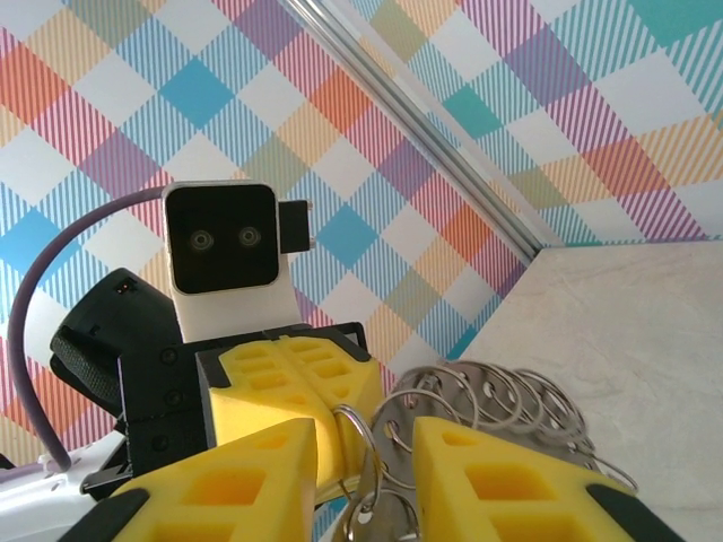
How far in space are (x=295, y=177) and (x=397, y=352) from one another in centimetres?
37.3

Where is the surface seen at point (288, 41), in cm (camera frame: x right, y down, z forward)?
(-11.9, -40.7, 77.6)

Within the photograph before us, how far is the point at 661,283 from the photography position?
572mm

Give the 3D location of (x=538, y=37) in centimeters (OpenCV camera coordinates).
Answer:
(21.9, -28.3, 53.0)

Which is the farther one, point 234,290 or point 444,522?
point 234,290

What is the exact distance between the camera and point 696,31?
0.412 meters

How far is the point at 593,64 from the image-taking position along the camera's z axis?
50.9cm

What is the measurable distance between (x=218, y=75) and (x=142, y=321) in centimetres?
62.0

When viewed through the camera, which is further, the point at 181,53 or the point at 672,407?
the point at 181,53

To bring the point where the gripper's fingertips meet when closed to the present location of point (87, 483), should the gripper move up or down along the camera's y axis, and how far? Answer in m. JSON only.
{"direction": "down", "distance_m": 0.097}

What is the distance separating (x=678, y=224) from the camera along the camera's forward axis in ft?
1.976

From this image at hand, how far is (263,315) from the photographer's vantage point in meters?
0.185

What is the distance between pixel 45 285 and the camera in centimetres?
67.6

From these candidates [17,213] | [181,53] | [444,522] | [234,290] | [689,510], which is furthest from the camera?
[181,53]

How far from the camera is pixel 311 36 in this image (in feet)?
2.584

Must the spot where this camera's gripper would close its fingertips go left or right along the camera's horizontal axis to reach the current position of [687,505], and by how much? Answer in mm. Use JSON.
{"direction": "right", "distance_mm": 283}

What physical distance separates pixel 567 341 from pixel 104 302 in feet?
1.929

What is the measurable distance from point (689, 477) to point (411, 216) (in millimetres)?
573

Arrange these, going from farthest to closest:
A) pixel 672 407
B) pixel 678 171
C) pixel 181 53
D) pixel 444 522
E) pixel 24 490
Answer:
pixel 181 53, pixel 678 171, pixel 672 407, pixel 24 490, pixel 444 522

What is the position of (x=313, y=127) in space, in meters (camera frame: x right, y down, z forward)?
(-0.076, -0.260, 0.791)

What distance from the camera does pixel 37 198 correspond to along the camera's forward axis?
67.2 centimetres

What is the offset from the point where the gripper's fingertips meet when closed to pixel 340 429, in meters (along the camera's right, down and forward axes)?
(-0.005, 0.002, 0.011)

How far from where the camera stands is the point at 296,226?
18.1 centimetres

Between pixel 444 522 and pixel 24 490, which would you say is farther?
pixel 24 490

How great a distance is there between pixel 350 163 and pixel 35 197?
0.507m

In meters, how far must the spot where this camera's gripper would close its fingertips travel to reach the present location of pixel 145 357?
0.102

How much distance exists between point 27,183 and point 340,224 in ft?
1.619
